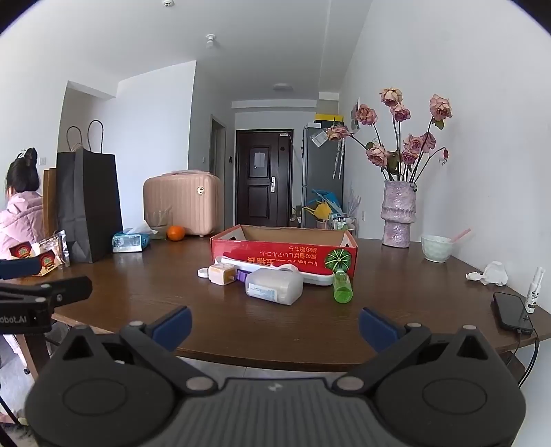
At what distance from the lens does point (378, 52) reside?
4.583ft

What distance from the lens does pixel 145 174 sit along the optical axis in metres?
3.00

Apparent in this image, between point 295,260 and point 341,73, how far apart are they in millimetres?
3428

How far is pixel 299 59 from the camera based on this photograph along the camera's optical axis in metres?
2.68

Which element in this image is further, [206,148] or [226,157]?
[226,157]

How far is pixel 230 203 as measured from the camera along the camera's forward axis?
506.3 centimetres

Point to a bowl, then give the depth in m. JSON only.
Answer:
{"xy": [436, 248], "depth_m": 0.654}

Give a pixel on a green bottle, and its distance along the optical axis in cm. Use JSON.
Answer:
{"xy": [343, 287], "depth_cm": 41.7}

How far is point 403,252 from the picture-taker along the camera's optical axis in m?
0.78

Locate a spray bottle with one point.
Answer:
(534, 291)

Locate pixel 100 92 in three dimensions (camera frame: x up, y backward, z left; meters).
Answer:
(2.218, -2.473, 2.494)

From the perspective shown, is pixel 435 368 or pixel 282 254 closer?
pixel 435 368

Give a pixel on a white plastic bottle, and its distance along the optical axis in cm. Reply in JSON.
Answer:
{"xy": [274, 286], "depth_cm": 41.4}

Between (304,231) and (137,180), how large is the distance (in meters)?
3.13

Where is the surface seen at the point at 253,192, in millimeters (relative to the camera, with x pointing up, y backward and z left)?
(1149, -5194, 471)

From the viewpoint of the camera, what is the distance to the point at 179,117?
2813mm

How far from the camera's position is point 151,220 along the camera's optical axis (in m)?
0.88

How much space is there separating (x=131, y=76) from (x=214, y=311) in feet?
13.37

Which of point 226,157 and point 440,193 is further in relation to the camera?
point 226,157

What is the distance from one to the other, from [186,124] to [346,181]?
7.169ft

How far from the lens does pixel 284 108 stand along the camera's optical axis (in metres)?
4.59

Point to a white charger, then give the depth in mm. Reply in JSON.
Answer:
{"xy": [222, 273], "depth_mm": 481}

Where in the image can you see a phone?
(511, 311)
